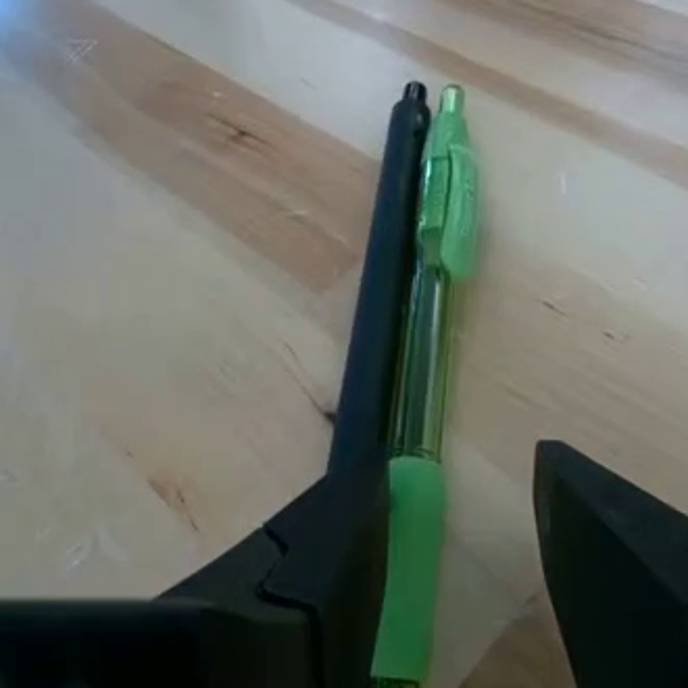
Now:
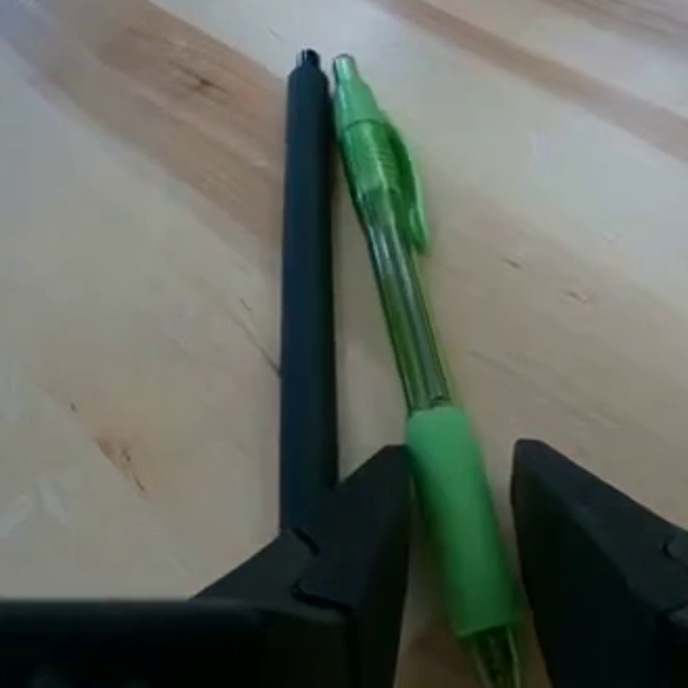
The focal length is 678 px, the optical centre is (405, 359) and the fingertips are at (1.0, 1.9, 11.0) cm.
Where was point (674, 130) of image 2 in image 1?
out of view
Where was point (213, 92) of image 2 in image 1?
[251, 142]
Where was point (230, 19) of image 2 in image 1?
[263, 71]
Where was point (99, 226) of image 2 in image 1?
[146, 274]
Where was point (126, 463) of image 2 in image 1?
[180, 505]
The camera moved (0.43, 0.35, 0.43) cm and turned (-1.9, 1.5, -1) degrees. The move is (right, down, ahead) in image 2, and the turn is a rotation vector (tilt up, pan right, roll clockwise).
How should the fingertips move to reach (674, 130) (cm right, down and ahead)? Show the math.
In image 1: out of view, so can't triangulate
Depth by eye ≈ 13.8 cm
Right of the camera = (x − centre x) × depth / focal length = (674 − 405) × 13.8 / 678 = 5.5 cm
Down from the camera = (y − centre y) × depth / focal length = (130 − 359) × 13.8 / 678 = -4.7 cm
From the fingertips = (right, down, depth) − fingertips = (5.5, -4.7, 13.8) − (1.0, 1.9, 11.0) = (4.5, -6.6, 2.8) cm
Between the fingers? no
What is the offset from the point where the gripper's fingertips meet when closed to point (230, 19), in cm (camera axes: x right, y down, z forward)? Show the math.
In image 1: (263, 71)
Lens distortion: small
With the camera's turn undone = (263, 71) rotated by (1.9, -1.5, 1) degrees = (247, 40)
Shift in y = 40 − 19 = 21 px
Pixels from centre = 40 − 359 = -319 px
Depth = (focal length × move down − pixels from centre × move ahead) / shift = (678 × 0.35 − (-319) × 0.43) / 21 = (237.3 − (-137.17)) / 21 = 374.47 / 21 = 17.8 cm
Right of the camera = (x − centre x) × depth / focal length = (230 − 405) × 17.8 / 678 = -4.6 cm
Down from the camera = (y − centre y) × depth / focal length = (19 − 359) × 17.8 / 678 = -8.9 cm
From the fingertips = (right, down, depth) − fingertips = (-4.6, -8.9, 17.8) − (1.0, 1.9, 11.0) = (-5.6, -10.8, 6.8) cm
Between the fingers? no
